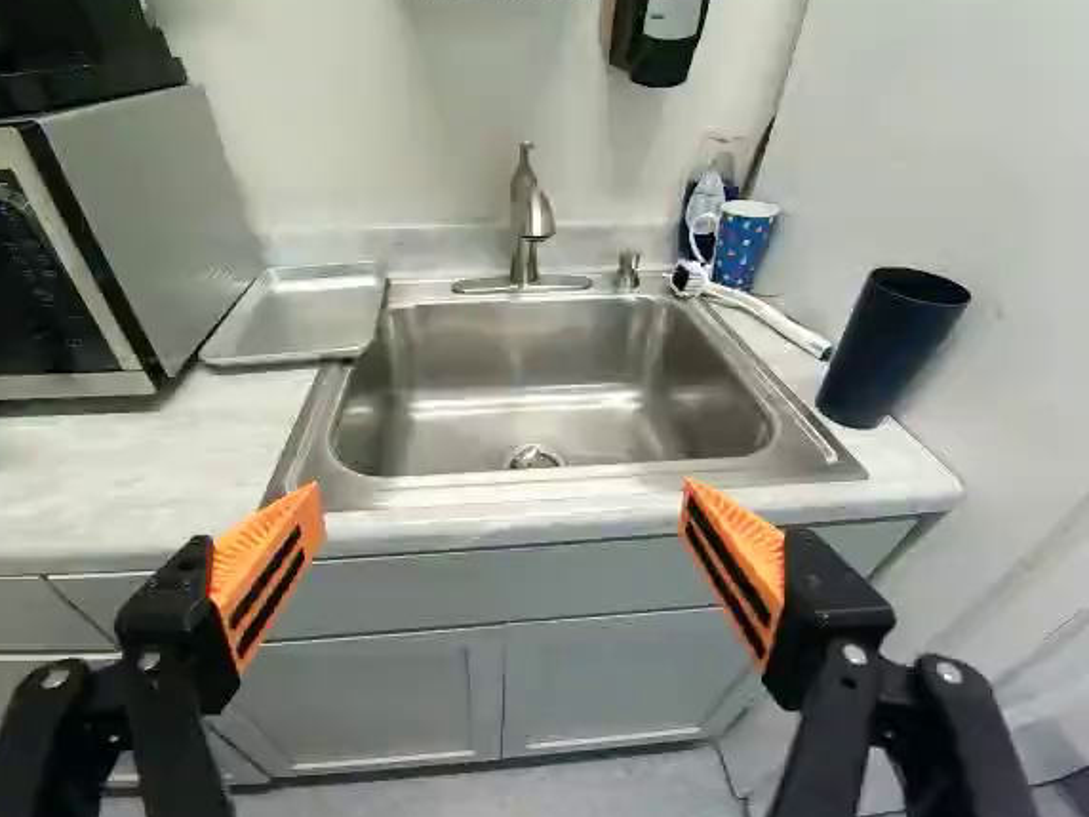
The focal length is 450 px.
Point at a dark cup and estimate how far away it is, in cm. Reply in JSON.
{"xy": [895, 347], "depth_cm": 45.7}
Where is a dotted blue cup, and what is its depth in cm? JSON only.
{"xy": [745, 250], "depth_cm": 73.5}
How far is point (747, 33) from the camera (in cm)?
70.2
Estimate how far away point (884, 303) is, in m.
0.441
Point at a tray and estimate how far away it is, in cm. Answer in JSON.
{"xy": [294, 317], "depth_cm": 74.4}
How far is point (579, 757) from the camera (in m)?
0.921
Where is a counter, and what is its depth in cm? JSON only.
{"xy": [120, 486], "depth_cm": 46.7}
